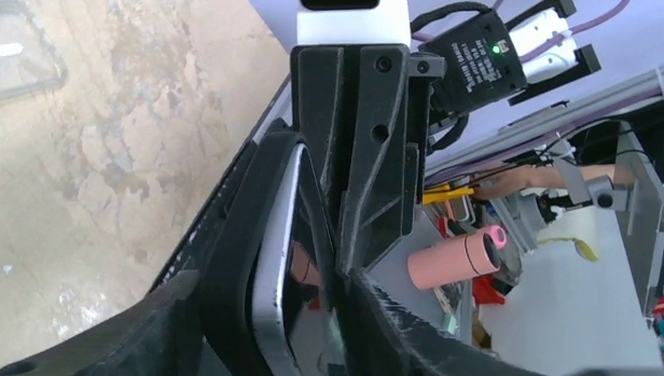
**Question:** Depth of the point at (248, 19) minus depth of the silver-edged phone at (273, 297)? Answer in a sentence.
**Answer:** The difference in camera distance, the point at (248, 19) minus the silver-edged phone at (273, 297), is 56.8 cm.

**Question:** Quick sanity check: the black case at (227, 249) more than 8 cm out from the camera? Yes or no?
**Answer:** Yes.

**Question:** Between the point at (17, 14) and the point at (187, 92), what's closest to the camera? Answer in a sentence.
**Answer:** Comparing how far the point at (17, 14) and the point at (187, 92) are from the camera, the nearer is the point at (17, 14).

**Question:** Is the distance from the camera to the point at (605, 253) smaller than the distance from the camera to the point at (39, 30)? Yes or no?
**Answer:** No.

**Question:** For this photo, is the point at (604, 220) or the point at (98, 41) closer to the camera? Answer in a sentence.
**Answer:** In the depth comparison of the point at (604, 220) and the point at (98, 41), the closer one is the point at (98, 41).

